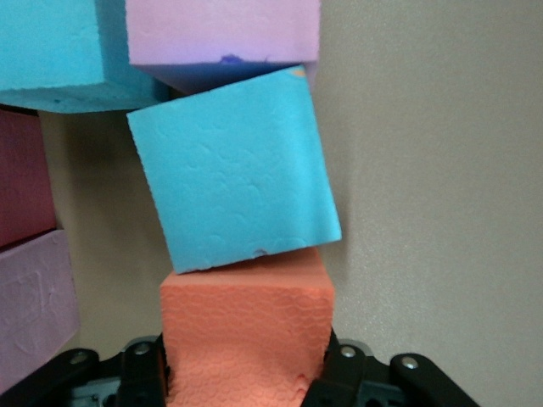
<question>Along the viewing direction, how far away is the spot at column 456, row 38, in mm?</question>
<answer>Looks like 150 millimeters.</answer>
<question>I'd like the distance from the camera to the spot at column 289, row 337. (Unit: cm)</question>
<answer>Around 11.3 centimeters.</answer>
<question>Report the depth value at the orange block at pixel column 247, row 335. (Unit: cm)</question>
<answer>It's roughly 11.3 centimeters from the lens.</answer>
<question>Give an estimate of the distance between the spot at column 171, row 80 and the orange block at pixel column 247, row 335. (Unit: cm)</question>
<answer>About 9.7 centimeters apart.</answer>
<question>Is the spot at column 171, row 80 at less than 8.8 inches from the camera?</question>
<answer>yes</answer>
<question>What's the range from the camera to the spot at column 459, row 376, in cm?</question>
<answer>It's 17.7 centimeters away.</answer>
